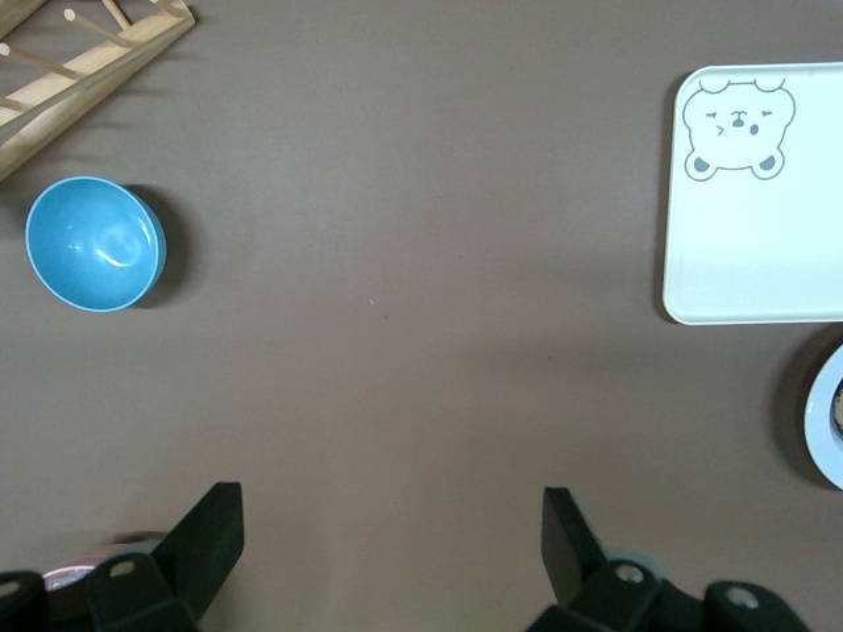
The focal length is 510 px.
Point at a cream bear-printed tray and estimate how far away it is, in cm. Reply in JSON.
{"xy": [754, 256], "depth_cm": 55.2}
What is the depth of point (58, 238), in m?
0.527
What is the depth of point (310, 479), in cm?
60.9
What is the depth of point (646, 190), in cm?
54.3
